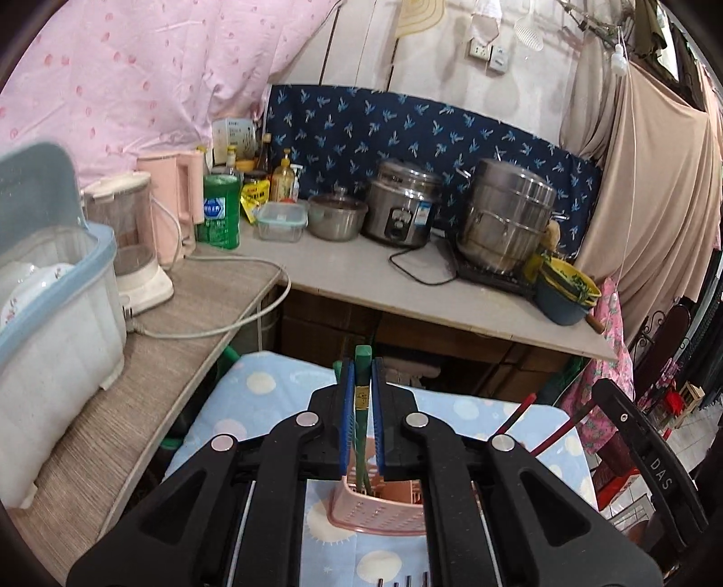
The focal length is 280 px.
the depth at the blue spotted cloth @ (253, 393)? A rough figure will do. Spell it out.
Thirty-nine centimetres.
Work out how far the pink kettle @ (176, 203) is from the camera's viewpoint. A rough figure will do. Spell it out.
Forty-five centimetres.
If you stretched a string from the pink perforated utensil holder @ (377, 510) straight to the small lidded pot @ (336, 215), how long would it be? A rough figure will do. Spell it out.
Seventy-four centimetres.
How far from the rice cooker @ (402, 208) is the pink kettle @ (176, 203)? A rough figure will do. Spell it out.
Sixty-one centimetres.
